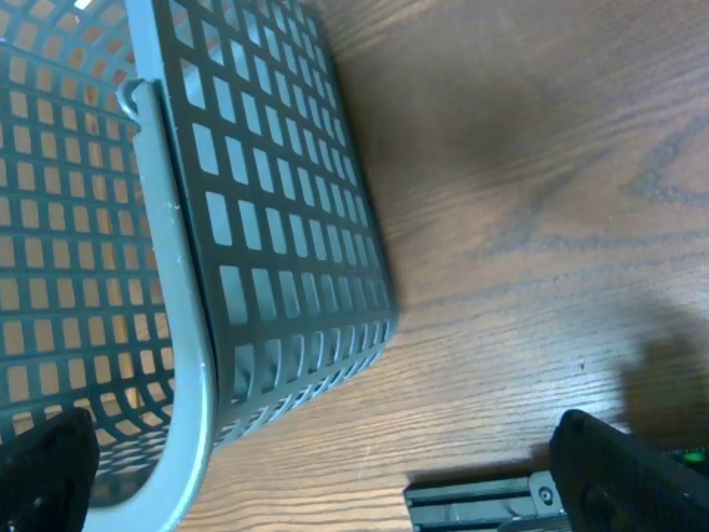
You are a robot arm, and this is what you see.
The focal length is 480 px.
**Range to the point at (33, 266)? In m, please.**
0.320 m

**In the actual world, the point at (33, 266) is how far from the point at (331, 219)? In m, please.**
0.213 m

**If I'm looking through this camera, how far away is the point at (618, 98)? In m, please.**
0.349 m

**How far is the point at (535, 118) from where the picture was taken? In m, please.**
0.375 m

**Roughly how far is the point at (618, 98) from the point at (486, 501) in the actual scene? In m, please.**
0.305 m

